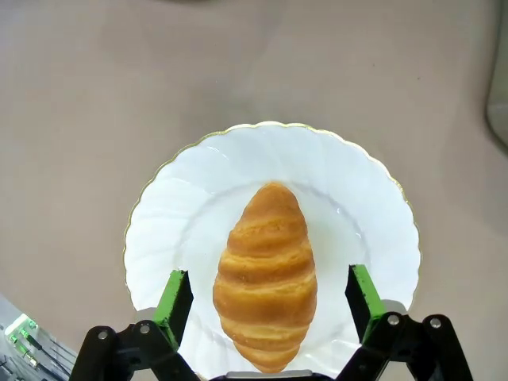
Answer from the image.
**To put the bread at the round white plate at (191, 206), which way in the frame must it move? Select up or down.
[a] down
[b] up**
[b]

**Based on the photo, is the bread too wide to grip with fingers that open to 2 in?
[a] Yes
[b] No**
[a]

